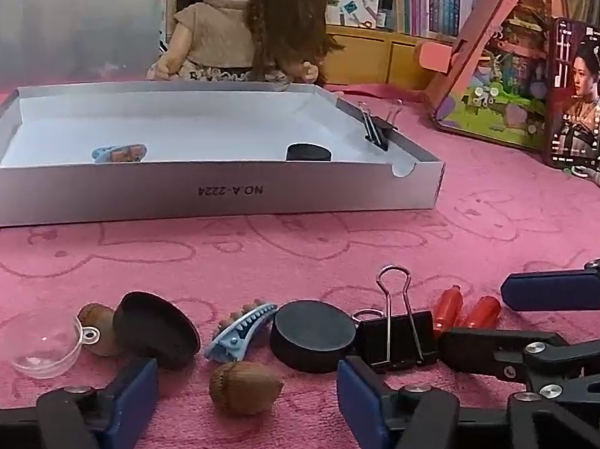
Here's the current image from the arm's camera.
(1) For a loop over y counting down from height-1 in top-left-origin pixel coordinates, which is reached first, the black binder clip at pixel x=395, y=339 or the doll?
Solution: the black binder clip
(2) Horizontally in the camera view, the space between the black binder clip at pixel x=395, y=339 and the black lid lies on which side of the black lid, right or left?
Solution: right
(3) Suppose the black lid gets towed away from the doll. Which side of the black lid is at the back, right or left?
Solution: right
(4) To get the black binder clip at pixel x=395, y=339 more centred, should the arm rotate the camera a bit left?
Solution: no
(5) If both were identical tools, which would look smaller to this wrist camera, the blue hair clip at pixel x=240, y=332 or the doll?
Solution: the doll
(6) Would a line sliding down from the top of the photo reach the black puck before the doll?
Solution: no
